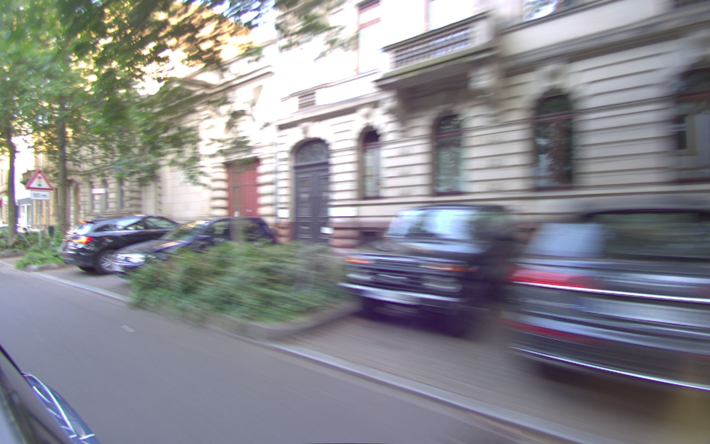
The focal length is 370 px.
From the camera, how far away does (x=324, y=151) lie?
51.1 feet

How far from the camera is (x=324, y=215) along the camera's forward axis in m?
13.0

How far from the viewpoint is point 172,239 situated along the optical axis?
29.1 feet

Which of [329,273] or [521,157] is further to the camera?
[521,157]

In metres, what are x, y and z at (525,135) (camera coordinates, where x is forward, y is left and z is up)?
(8.71, -4.14, 1.95)

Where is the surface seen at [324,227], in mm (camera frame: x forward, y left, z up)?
(13006, 867, -244)

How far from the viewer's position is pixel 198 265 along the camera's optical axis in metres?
6.10

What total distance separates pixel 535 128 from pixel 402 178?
11.8 ft

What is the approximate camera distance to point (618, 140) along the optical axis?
7596 millimetres

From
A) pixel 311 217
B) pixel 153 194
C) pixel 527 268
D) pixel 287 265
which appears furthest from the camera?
pixel 153 194

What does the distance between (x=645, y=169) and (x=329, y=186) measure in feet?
28.4

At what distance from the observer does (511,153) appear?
8849 millimetres

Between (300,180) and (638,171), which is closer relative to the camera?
(638,171)

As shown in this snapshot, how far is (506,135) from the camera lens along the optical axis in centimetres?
890

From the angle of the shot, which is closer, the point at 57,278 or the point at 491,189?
the point at 491,189

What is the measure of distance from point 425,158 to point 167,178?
14.4 meters

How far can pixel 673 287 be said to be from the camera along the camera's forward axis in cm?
230

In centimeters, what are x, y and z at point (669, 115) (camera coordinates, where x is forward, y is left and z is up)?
(711, -616, 197)

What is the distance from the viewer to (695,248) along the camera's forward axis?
238cm

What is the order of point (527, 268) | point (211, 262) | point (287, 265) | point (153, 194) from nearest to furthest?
point (527, 268), point (287, 265), point (211, 262), point (153, 194)

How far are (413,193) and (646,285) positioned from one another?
26.6 ft

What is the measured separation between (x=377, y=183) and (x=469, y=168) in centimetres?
307

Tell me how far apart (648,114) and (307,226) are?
1003 centimetres
